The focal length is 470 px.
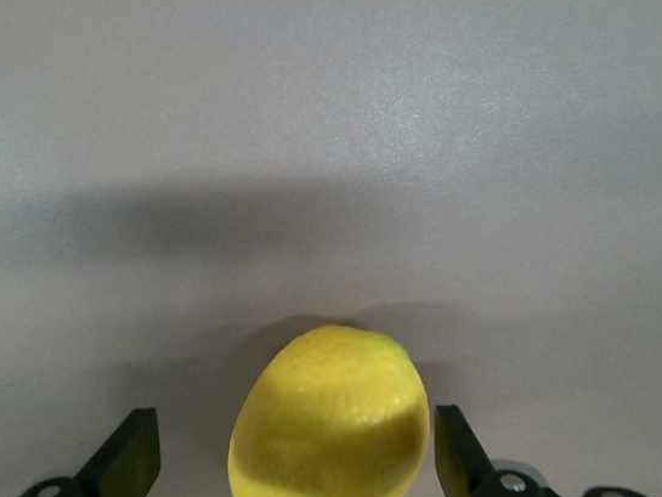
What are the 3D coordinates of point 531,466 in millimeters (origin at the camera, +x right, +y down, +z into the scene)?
(86, 93, 201)

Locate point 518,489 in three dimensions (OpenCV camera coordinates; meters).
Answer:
(0.041, 0.052, 0.102)

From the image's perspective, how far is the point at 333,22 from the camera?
0.169 metres

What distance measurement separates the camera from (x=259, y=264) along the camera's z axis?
0.185 m

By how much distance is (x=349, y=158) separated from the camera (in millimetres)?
178

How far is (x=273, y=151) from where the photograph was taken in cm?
17.7

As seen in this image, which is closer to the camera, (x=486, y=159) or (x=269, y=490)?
(x=269, y=490)

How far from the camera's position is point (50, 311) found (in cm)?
18.8

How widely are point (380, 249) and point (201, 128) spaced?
83 mm

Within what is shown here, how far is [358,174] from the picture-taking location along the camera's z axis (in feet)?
0.587

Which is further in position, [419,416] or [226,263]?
[226,263]

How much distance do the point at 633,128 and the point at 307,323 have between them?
0.478 ft

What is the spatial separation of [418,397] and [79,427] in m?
0.144

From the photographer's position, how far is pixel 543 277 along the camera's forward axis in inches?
7.34

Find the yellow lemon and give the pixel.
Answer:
[333,429]

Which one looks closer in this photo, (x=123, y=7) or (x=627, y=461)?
(x=123, y=7)

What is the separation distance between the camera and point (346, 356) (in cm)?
15.2

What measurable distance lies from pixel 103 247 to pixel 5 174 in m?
0.046
